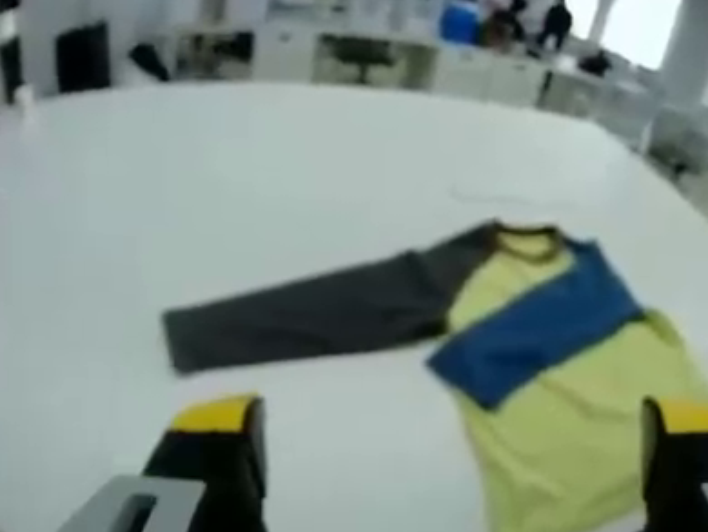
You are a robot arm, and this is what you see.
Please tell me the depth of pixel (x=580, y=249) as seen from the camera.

Looks like 53.4 centimetres.

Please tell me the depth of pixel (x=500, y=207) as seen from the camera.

Looks like 62.9 centimetres.

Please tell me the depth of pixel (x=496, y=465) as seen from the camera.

Looks like 29.7 centimetres.

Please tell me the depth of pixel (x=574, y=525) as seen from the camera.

Looks like 24.4 centimetres.

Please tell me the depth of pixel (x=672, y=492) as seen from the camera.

Looks like 5.4 centimetres.

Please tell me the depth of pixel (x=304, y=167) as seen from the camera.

Looks like 67.5 centimetres.

